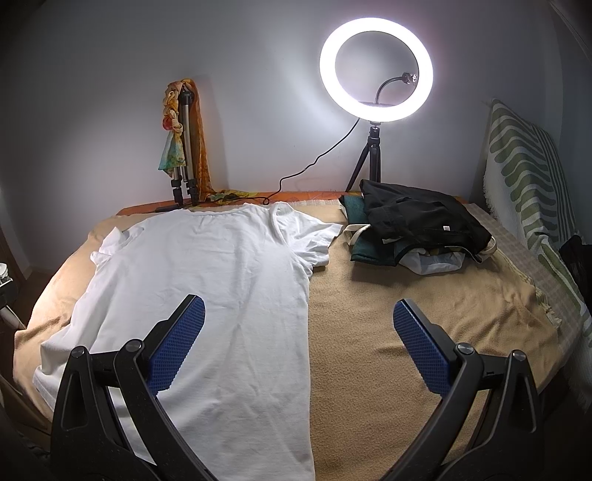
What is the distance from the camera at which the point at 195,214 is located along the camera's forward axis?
0.488 m

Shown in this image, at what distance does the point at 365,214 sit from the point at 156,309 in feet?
1.201

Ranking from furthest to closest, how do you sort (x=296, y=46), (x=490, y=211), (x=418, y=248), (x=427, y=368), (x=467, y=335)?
(x=490, y=211), (x=296, y=46), (x=418, y=248), (x=467, y=335), (x=427, y=368)

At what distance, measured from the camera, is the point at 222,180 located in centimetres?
59.2

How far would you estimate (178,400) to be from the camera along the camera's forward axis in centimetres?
16.0

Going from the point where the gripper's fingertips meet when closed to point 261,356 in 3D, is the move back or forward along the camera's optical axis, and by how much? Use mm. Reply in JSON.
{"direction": "forward", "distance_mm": 86}

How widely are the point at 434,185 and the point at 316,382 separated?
2.309 ft

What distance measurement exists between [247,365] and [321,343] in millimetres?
87

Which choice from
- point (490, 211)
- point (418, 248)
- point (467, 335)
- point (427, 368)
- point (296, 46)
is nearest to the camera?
point (427, 368)

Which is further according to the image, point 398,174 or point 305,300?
point 398,174

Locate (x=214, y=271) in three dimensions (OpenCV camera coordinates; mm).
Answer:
(-129, 58, 336)

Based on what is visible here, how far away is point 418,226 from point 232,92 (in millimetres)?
509

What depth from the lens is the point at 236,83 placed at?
456mm

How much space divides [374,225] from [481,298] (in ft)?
0.736

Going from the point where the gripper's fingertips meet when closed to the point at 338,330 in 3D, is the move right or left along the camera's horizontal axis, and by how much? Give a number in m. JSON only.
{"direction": "right", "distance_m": 0.048}

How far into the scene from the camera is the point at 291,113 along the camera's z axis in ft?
1.678

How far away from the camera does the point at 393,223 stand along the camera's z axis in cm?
32.7

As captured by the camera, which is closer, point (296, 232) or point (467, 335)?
point (467, 335)

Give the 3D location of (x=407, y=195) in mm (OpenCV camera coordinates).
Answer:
(222, -78, 416)

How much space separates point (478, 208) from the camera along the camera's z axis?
0.569 meters

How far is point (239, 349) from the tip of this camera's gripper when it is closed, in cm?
14.2

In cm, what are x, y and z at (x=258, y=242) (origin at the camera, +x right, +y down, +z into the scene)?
(-6.9, 1.5, 39.5)

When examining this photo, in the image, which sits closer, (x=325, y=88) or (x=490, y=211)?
(x=325, y=88)

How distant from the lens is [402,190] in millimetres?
432

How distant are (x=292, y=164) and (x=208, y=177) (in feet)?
0.740

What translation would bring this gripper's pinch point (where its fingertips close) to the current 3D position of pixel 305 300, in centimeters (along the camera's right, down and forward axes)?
(1.0, 5.1, 15.8)

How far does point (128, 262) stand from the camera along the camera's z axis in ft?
1.108
